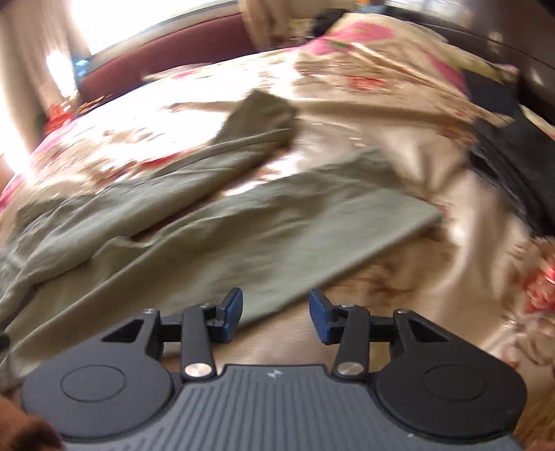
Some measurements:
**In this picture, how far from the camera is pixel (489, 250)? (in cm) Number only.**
18.2

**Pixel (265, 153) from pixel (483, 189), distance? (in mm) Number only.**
289

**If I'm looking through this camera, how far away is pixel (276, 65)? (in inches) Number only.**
28.3

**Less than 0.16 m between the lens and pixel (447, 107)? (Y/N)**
N.

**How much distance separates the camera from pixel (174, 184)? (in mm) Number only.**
301

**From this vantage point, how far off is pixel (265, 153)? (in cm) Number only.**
33.5

